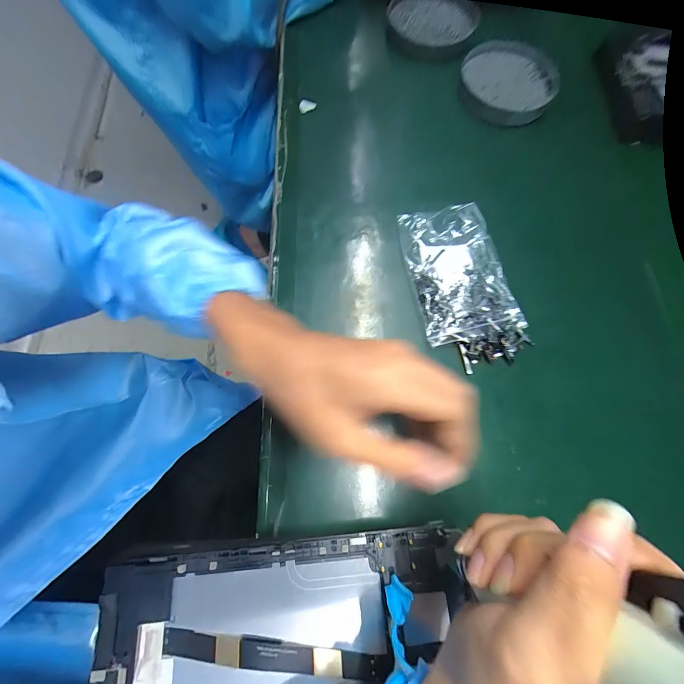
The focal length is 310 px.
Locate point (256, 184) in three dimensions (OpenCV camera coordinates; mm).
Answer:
(-165, -304, 600)

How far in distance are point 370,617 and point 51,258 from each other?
0.328 metres

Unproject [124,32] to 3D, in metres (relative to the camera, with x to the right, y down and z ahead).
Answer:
(-0.295, -0.420, 0.423)

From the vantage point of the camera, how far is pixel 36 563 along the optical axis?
19.2 cm

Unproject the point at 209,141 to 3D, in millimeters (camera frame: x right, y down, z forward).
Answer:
(-222, -334, 518)

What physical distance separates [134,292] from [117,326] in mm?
626

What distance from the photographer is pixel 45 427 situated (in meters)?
0.207

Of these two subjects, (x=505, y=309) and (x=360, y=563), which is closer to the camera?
(x=360, y=563)

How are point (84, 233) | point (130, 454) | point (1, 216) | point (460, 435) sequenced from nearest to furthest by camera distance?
point (460, 435) → point (1, 216) → point (84, 233) → point (130, 454)

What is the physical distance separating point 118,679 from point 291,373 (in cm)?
21.4

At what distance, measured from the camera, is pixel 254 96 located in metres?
0.553

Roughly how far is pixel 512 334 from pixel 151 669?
1.181 ft

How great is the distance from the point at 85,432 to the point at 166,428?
3.51 inches

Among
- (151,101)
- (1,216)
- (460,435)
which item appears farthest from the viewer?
(151,101)

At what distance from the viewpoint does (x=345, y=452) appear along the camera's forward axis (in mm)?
174

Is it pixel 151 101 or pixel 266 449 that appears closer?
pixel 266 449

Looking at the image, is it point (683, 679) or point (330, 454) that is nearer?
point (683, 679)

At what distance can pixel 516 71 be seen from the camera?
0.389 metres

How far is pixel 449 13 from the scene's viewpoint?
0.428 metres

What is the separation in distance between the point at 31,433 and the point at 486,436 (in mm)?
330

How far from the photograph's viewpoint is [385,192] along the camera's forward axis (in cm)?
104.5

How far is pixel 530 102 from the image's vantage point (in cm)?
37.9

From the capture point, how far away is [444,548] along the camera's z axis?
216mm
